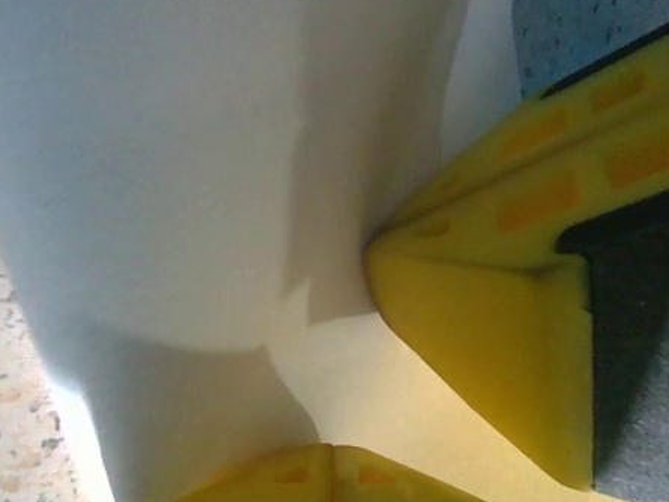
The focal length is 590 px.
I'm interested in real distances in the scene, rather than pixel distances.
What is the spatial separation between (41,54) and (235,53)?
22 millimetres

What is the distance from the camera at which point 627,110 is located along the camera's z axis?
0.07m

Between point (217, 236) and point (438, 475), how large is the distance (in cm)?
6.8

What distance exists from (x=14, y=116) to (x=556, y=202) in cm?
5.9

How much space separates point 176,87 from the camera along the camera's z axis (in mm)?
68

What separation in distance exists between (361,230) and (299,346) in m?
0.02

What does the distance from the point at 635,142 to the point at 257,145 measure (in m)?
0.04

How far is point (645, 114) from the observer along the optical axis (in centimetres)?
6.8

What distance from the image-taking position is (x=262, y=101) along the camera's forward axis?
7.4cm

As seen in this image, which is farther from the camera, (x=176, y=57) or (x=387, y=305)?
(x=387, y=305)

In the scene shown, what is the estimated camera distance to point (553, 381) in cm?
6.3

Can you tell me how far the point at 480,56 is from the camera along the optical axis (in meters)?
0.10

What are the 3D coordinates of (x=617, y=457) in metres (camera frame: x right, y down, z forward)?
(0.032, 0.024, 0.066)

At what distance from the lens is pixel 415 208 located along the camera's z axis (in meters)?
0.09

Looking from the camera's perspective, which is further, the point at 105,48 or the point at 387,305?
the point at 387,305

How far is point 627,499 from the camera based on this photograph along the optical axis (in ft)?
0.23

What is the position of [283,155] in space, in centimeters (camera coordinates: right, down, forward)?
(-0.7, -1.3, 7.7)

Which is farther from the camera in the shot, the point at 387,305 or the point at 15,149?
the point at 387,305

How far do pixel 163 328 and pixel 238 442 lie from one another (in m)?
0.02

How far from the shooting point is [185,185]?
7.0 cm

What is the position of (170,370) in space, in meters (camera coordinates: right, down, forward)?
(-0.021, 0.015, 0.073)
